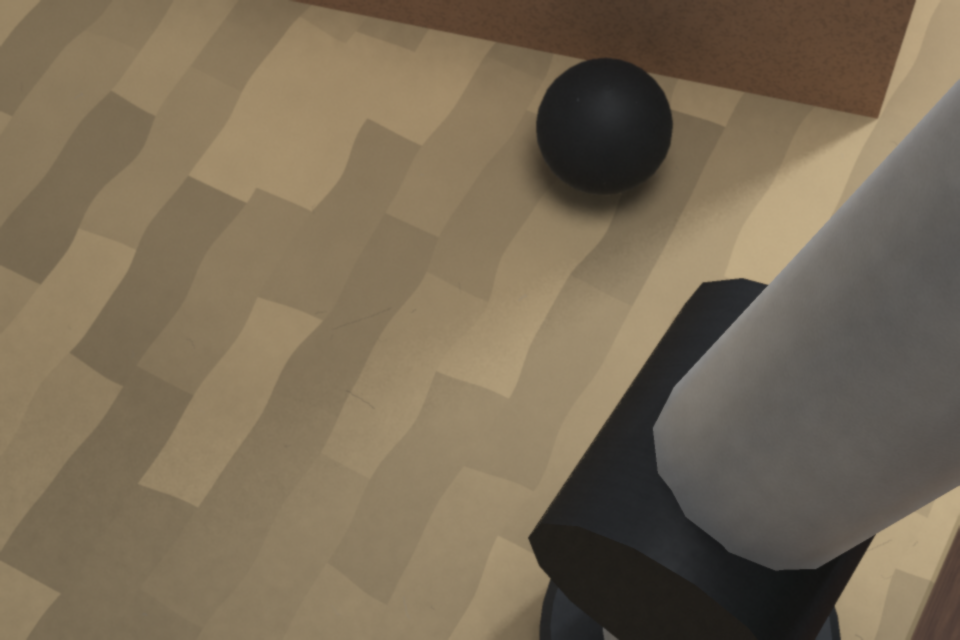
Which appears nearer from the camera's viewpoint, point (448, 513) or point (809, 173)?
point (448, 513)

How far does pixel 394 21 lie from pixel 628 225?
14.9 cm

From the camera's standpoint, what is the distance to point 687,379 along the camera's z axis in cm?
47.5

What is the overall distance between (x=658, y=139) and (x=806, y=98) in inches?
3.56

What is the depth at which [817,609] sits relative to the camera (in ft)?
1.60

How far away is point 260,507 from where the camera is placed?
705mm

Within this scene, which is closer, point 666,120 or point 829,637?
point 829,637

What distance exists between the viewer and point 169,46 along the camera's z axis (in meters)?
0.81

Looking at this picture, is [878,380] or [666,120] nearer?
[878,380]

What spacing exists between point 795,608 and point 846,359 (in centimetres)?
13.8

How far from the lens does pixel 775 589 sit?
1.547 ft

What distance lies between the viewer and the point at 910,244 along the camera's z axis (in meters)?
0.32

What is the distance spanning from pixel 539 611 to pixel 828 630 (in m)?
0.11

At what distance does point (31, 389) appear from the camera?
731 millimetres

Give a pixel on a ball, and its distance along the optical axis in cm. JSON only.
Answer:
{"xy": [604, 126], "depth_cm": 72.1}

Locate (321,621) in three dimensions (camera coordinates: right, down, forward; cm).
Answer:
(-6.1, 11.6, 68.3)

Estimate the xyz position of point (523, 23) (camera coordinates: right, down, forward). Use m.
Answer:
(0.019, -0.131, 0.788)

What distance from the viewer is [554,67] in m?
0.80
